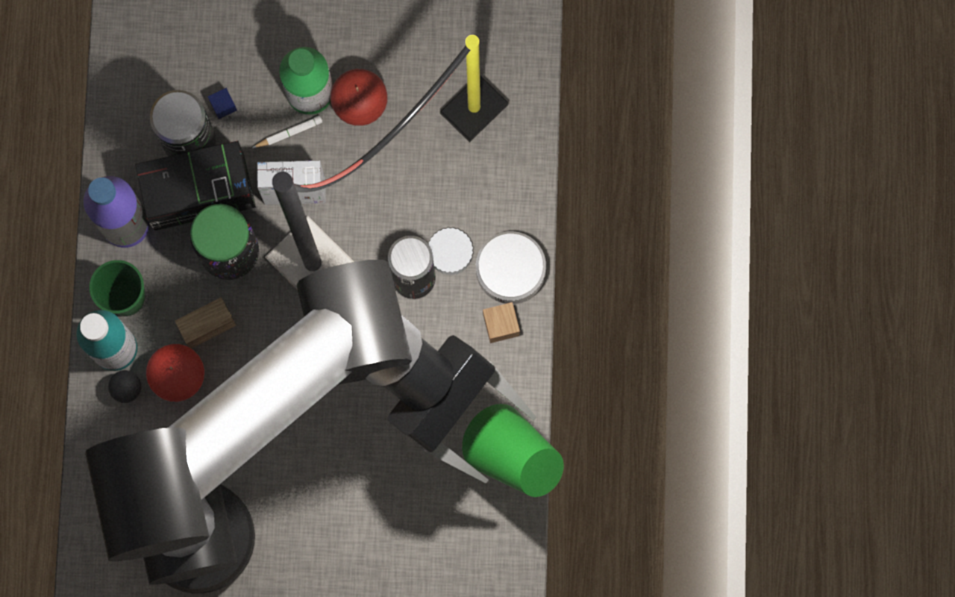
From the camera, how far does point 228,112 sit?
3.013 metres

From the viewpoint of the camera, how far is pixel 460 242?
2.972 metres

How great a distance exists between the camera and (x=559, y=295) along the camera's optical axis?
3.912m

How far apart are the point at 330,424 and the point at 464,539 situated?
21.4 centimetres

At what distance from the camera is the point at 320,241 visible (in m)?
2.979

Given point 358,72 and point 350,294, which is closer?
point 350,294

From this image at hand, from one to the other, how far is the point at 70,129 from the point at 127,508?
5.512 feet

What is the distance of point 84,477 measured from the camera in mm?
2944

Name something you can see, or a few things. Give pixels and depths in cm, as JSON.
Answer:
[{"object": "bottle", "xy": [116, 211], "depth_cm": 284.9}, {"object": "jar", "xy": [224, 242], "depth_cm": 287.6}]

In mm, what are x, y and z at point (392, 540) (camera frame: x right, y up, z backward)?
(-103, -291, -2928)

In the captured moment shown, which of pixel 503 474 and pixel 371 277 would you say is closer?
pixel 371 277

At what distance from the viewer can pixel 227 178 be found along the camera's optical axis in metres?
2.932

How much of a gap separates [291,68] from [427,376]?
0.451m

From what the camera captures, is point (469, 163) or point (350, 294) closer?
point (350, 294)

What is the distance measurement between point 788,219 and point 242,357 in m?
1.260

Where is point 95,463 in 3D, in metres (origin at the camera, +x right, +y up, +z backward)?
(-0.378, -0.163, -2.414)

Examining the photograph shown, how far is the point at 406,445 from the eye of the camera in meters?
2.949

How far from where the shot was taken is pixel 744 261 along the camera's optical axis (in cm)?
282.5
